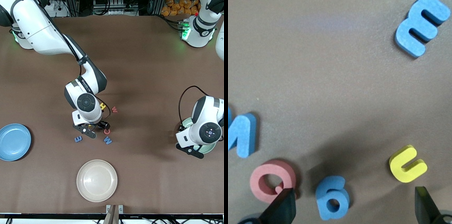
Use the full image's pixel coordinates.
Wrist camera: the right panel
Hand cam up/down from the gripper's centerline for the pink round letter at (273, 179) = Up
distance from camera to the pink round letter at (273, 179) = 6 in
